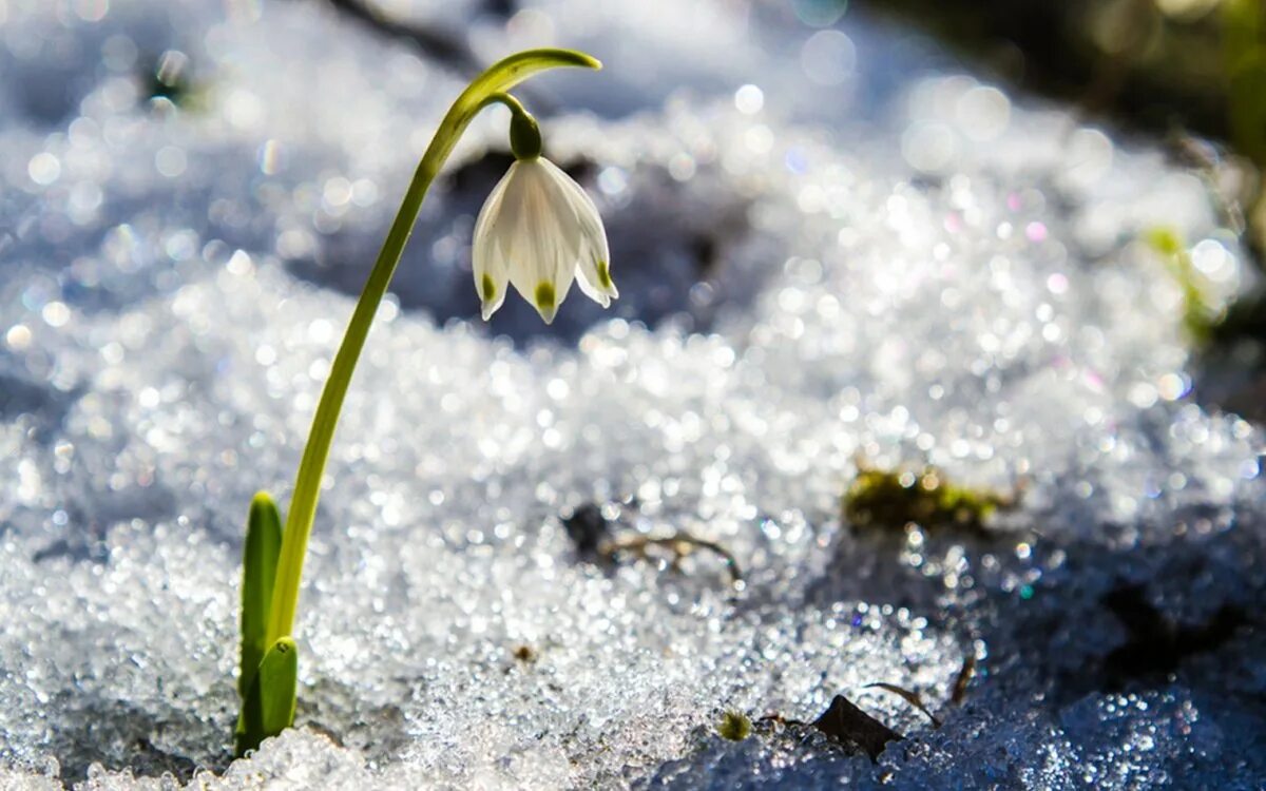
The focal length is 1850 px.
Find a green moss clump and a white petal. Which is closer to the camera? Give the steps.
Green moss clump: pixel (918, 501), depth: about 31.8 cm
White petal: pixel (539, 238), depth: about 24.1 cm
Depths: 24.1 < 31.8
Answer: white petal
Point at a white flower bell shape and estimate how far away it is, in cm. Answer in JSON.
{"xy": [540, 240], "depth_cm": 24.2}
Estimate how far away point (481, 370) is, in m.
0.36
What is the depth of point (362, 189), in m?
0.43
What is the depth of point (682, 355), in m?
0.37
